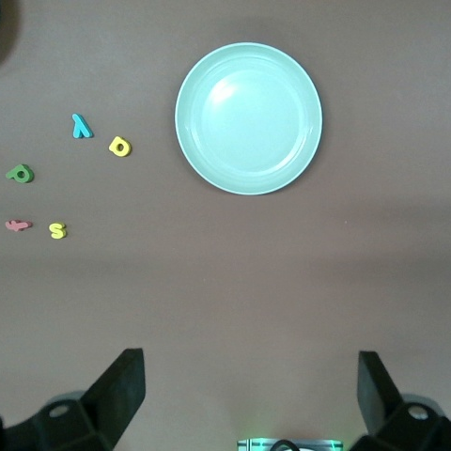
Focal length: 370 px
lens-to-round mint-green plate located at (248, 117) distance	50.9cm
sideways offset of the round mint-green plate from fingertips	2.8cm left
